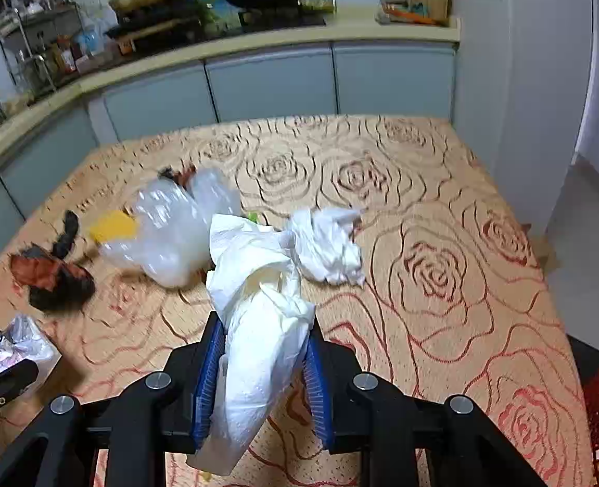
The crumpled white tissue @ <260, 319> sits 9.5 centimeters from the camera.
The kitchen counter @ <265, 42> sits 74.6 centimeters from the camera.
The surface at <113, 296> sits 24.9 centimeters from the camera.
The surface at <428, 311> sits 21.4 centimeters from the camera.
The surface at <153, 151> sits 46.1 centimeters from the camera.
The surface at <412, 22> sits 76.4 centimeters from the camera.
